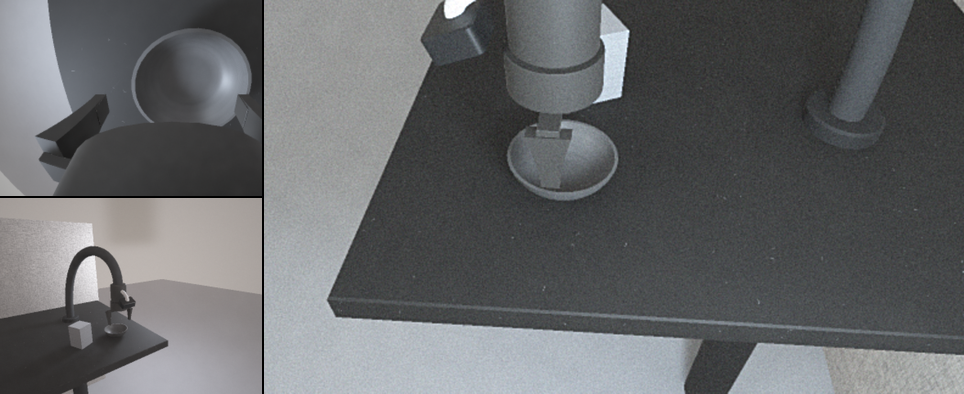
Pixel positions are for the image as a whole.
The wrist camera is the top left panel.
How far does the camera sit from the bowl at [191, 78]?
1) 15.4 centimetres
2) 8.7 centimetres
Answer:
1)
Depth to the surface at [142, 0], please.
1) 23.7 centimetres
2) 80.2 centimetres
3) 12.9 centimetres
4) 43.6 centimetres
Answer:
3)
So which is further, the surface at [44, 32] or the surface at [45, 90]?
1) the surface at [45, 90]
2) the surface at [44, 32]
Answer:
1)
